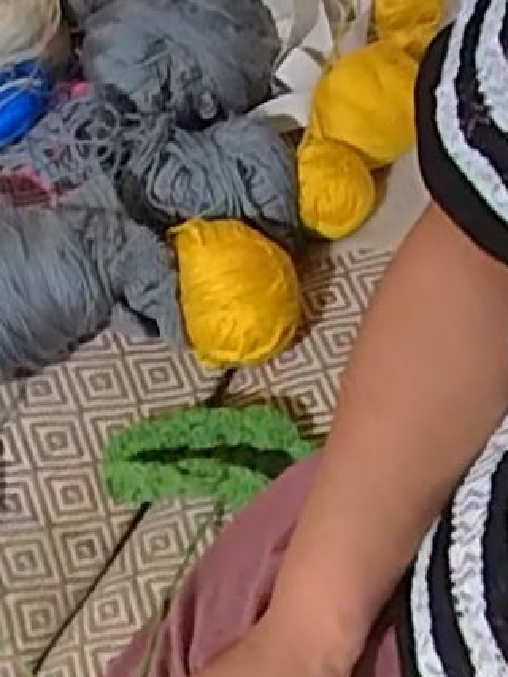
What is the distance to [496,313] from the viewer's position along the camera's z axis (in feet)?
1.398

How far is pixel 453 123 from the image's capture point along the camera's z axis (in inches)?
14.75

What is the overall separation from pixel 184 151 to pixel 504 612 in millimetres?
363

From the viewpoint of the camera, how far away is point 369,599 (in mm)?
381

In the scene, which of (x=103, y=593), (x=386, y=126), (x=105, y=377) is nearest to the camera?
(x=103, y=593)

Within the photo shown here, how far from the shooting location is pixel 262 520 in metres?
0.476

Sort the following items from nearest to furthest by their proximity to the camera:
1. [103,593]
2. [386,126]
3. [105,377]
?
[103,593] < [105,377] < [386,126]

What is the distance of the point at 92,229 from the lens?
563 millimetres

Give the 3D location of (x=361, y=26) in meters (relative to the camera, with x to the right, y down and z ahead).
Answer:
(0.076, -0.225, 0.716)

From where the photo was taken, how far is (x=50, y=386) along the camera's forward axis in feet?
1.870

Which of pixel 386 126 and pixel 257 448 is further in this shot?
pixel 386 126

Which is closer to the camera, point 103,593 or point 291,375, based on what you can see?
point 103,593

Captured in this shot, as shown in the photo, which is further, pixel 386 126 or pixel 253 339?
pixel 386 126

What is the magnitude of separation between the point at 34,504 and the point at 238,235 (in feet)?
0.632

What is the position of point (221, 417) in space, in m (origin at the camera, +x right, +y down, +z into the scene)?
(-0.019, 0.045, 0.566)

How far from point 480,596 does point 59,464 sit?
0.271 meters

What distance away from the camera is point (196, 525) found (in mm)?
550

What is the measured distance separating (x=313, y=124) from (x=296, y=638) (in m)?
0.387

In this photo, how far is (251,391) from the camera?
590mm

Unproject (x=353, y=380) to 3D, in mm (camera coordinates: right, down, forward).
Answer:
(41, 17, 419)

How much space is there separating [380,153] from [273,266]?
0.476ft

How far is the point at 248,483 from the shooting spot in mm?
523

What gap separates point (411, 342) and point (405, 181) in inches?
10.08
